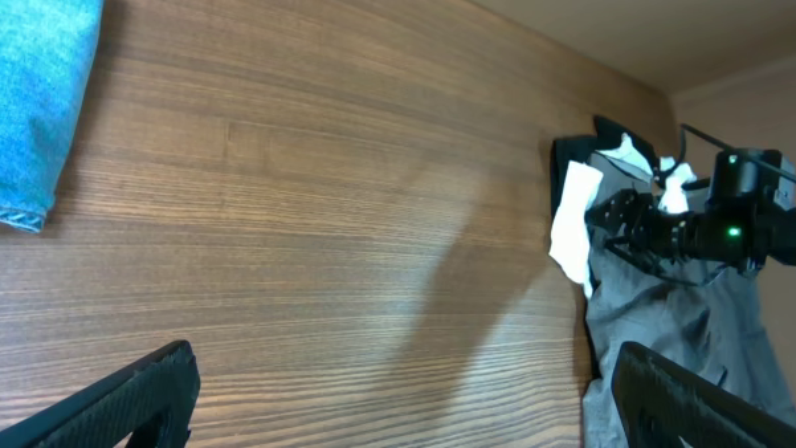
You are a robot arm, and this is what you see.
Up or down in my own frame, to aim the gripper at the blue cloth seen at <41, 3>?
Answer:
Up
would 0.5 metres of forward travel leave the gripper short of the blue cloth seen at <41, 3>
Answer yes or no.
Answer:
No
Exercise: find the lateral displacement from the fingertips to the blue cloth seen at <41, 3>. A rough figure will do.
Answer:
Left: 10 inches
